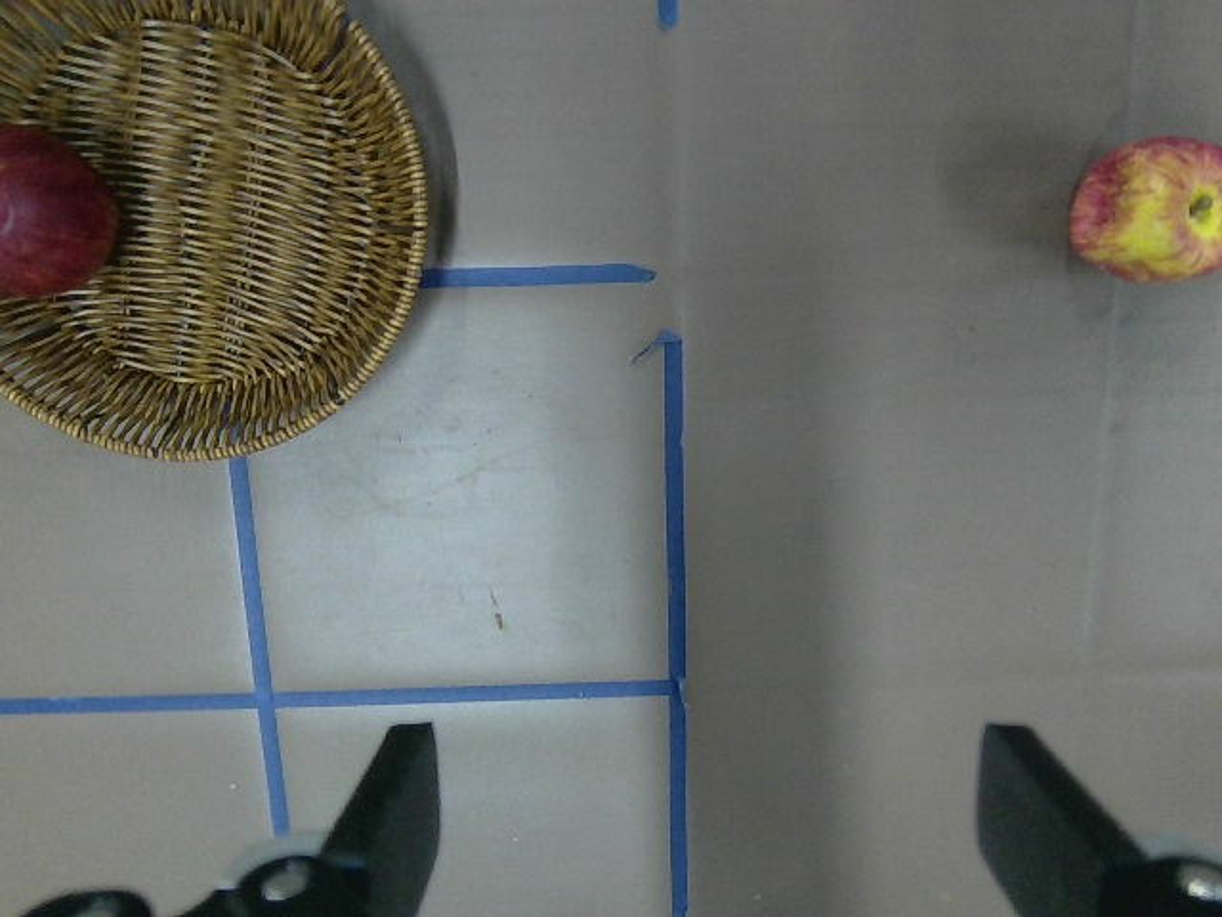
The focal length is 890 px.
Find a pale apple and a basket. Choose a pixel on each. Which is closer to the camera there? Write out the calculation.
Pale apple: at (1148, 209), depth: about 40.5 cm
Basket: at (289, 287), depth: about 45.5 cm
Compare the depths: 40.5 < 45.5
Closer to the camera: pale apple
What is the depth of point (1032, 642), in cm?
50.8
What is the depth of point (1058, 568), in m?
0.50
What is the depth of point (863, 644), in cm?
50.6
